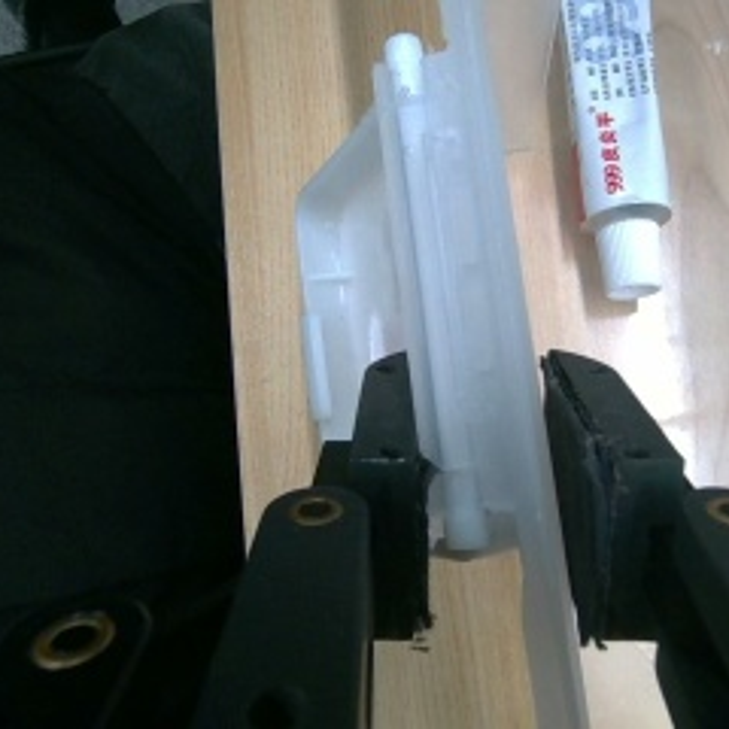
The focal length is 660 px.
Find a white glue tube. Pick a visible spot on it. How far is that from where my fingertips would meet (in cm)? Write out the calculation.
Where the fingertips would meet: pixel (479, 402), depth ~ 11.2 cm
White glue tube: pixel (624, 217), depth ~ 15.7 cm
Ahead = object depth - fingertip depth = 15.7 - 11.2 = 4.5 cm
Right of the fingertips ~ 3.8 cm
Down from the fingertips ~ -4.1 cm
Straight-line distance = sqrt(ahead**2 + right**2 + down**2) = sqrt(4.5**2 + 3.8**2 + (-4.1)**2) = 7.2 cm
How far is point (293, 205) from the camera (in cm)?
18.1
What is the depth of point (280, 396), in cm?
17.3
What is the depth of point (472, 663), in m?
0.16
